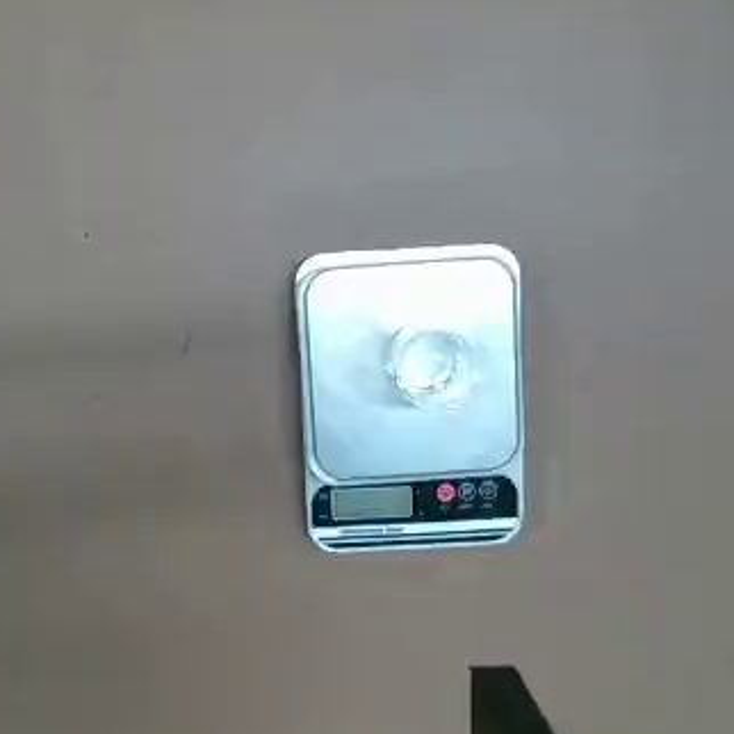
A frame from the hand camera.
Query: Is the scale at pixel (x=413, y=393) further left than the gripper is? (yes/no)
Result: no
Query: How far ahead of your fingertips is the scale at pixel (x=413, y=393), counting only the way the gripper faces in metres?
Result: 0.418 m
